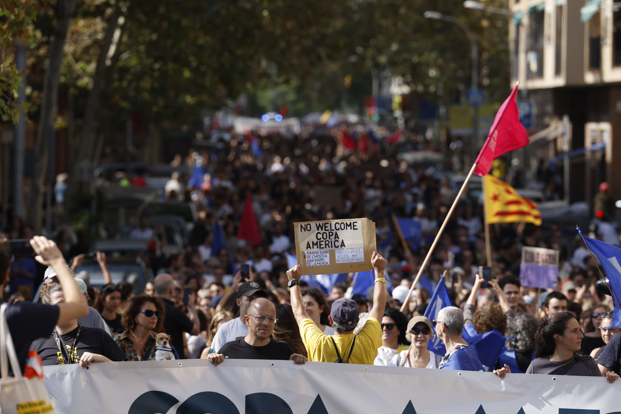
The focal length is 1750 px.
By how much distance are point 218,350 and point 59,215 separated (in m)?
33.8

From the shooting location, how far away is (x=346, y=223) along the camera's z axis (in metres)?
12.0

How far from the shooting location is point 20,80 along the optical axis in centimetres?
1702

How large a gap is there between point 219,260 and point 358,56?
1796cm

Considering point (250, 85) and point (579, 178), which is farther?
point (579, 178)

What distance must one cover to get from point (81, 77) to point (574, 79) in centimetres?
1563

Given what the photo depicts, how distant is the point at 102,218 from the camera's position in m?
44.5

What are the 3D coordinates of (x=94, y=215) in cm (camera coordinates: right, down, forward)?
(-533, 20, 4310)

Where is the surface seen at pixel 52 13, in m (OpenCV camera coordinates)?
(-5.60, -4.21, 37.95)

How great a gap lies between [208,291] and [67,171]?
38294mm

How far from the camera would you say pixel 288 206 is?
4166cm

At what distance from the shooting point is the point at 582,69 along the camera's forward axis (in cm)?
5342

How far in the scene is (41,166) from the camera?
113 ft

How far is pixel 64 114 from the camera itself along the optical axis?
54.0m

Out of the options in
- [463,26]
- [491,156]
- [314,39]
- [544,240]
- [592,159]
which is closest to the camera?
[491,156]

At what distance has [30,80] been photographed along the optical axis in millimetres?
43235

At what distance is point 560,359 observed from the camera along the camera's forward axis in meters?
10.9

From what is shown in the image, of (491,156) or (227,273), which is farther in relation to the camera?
(227,273)

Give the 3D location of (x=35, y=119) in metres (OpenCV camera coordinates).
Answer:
(-7.27, -2.32, 46.20)

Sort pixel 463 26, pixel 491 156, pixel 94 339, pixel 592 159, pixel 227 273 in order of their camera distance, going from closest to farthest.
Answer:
pixel 94 339 → pixel 491 156 → pixel 227 273 → pixel 592 159 → pixel 463 26

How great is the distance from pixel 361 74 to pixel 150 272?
26106 mm

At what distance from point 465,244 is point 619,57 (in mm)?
19543

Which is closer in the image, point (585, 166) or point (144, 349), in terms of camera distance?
point (144, 349)
